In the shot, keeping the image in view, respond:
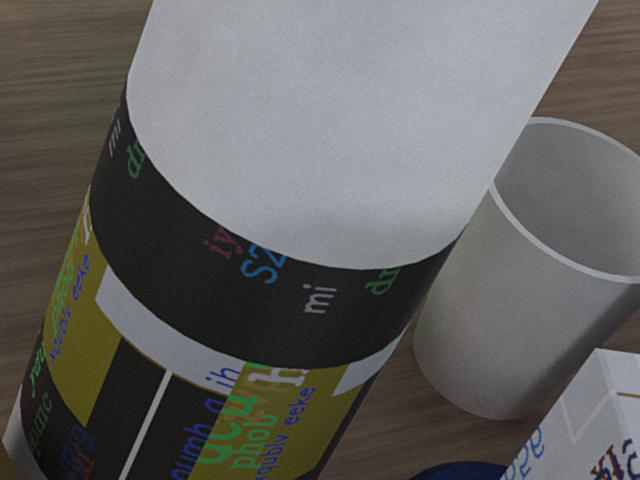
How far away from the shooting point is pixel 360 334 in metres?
0.36

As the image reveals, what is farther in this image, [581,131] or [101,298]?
[581,131]

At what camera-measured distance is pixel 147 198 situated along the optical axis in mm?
343

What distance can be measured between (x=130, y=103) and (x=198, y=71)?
3.4cm

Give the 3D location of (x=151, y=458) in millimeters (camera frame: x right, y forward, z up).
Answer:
(-42, 385, -55)

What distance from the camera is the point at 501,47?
11.73 inches

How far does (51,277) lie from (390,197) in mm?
222

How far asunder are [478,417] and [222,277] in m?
0.22

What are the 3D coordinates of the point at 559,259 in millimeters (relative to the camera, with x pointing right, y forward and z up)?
(74, 476, -6)

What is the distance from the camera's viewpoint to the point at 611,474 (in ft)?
0.85

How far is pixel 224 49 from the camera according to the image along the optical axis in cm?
31.0

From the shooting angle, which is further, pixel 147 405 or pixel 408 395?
pixel 408 395

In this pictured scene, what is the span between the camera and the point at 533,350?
50.9cm

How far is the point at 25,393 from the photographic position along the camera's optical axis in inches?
16.54

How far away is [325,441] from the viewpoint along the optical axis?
15.63 inches

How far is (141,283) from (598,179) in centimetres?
23.2

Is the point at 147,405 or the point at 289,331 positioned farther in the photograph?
the point at 147,405
